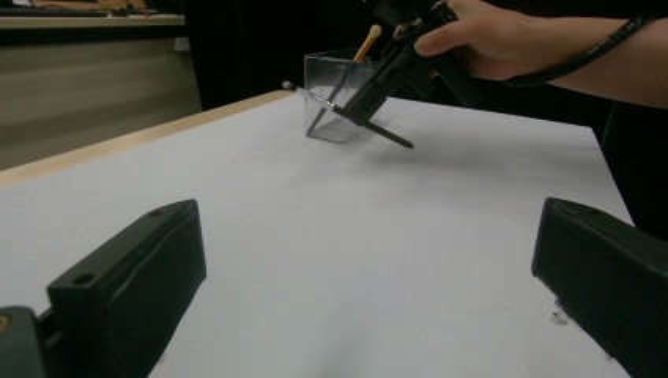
range to the container @ [325, 82]	411 mm
distance from camera to the spot at [350, 255]	246 mm
farther object (the spot at [62, 226] | the spot at [604, 186])	the spot at [604, 186]
distance camera to the spot at [553, 331]	196 mm
nearer the camera, the spot at [262, 237] or the spot at [279, 101]	the spot at [262, 237]
